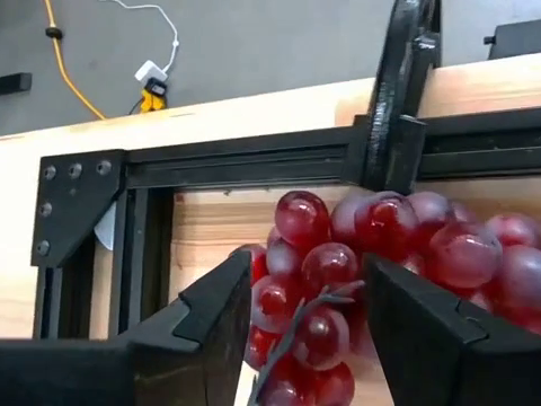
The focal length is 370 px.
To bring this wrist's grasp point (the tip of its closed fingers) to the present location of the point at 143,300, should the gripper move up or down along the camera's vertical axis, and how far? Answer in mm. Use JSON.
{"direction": "down", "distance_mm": 27}

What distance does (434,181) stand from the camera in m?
0.14

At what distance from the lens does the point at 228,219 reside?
176 mm

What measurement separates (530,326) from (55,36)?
2.04 metres

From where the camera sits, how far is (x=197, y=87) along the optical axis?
130.3 centimetres

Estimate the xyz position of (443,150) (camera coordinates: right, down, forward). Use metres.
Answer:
(0.061, -0.019, 0.128)

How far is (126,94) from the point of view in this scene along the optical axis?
1443mm

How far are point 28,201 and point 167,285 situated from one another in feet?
0.42

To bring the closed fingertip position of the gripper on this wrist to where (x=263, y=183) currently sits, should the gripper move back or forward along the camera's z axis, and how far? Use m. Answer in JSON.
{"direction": "forward", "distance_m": 0.049}

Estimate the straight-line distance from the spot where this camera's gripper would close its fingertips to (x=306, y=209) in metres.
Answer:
0.02

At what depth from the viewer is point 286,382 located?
0.330ft

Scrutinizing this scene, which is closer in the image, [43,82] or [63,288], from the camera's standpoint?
[63,288]

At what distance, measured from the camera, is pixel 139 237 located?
0.18m

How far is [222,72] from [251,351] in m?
1.26

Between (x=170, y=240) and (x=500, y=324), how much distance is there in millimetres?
154

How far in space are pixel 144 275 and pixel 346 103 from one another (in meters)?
0.12

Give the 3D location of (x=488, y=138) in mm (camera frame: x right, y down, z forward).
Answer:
(74, -22, 121)

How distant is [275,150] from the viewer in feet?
0.50

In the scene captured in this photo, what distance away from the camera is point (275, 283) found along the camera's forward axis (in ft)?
0.36

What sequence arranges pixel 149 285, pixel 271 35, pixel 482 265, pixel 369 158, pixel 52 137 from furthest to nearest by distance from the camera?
pixel 271 35 → pixel 52 137 → pixel 149 285 → pixel 369 158 → pixel 482 265

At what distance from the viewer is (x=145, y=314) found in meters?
0.18

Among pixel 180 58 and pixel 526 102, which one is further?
pixel 180 58

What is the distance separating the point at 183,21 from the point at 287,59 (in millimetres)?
488

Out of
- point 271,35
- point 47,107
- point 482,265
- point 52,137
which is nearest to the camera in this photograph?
point 482,265

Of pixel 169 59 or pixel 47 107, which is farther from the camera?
pixel 47 107

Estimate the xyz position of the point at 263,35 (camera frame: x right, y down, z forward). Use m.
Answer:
(-0.024, -0.555, 1.213)

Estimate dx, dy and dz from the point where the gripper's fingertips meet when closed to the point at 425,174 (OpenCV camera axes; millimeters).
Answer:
(43, -30, 21)
